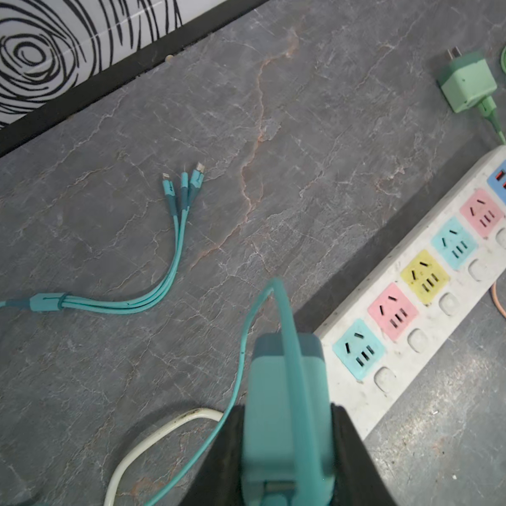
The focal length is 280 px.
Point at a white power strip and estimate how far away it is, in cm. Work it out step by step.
Position in the image: (388, 327)
Opposite edges: (389, 254), (465, 316)
Apparent size = √((465 − 389)² + (316 − 254)²) = 98 px
Physical size ≈ 8.3 cm
Depth = focal length × physical size ÷ apparent size = 280 × 8.3 ÷ 98 = 23.7 cm
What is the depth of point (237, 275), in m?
0.259
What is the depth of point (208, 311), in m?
0.251
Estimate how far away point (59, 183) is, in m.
0.253
